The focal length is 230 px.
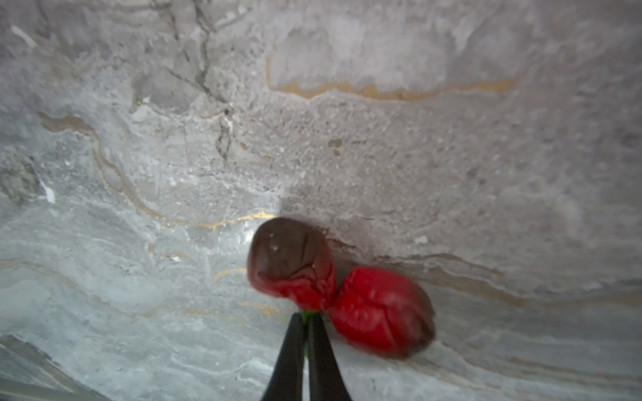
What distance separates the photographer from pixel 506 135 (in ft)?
0.200

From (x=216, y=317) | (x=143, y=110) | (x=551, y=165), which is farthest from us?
(x=216, y=317)

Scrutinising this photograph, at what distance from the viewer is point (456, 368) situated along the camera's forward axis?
8.4 cm

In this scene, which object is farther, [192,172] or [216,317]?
[216,317]

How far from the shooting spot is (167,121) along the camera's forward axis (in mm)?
85

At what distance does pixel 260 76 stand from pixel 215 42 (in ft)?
0.059

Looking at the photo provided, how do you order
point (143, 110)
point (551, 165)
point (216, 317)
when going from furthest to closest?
point (216, 317)
point (143, 110)
point (551, 165)

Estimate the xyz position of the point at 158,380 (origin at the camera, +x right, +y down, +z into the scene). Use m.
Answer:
(-0.091, 0.107, 0.139)

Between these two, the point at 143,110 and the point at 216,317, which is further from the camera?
the point at 216,317

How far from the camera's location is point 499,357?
79mm

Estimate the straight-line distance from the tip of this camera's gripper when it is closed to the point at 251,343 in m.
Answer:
0.033

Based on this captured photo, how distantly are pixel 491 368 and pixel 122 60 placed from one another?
0.171 metres

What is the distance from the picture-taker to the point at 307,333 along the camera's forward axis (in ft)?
0.280

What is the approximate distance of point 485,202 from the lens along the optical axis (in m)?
0.067

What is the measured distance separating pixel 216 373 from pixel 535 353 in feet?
0.462

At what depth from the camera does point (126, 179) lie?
0.322 feet

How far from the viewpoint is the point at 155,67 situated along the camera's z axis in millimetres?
80

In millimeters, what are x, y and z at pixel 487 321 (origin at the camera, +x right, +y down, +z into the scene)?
(62, 40, 76)

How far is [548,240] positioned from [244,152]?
98 millimetres

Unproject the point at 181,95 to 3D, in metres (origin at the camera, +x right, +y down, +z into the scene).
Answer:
(-0.044, -0.034, 0.081)

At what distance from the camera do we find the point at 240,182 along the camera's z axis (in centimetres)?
8.5

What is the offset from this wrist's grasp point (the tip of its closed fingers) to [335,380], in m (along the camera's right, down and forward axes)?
(0.009, -0.004, -0.034)

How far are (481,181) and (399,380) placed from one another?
8.1 cm

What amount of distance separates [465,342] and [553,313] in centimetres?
2.7

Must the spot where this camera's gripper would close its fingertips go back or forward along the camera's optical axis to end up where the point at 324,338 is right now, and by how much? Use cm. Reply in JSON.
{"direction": "back", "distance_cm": 1.8}

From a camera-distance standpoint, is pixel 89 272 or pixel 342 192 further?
pixel 89 272

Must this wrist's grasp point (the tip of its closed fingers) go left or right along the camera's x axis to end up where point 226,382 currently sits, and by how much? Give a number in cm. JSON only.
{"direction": "left", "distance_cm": 4.2}
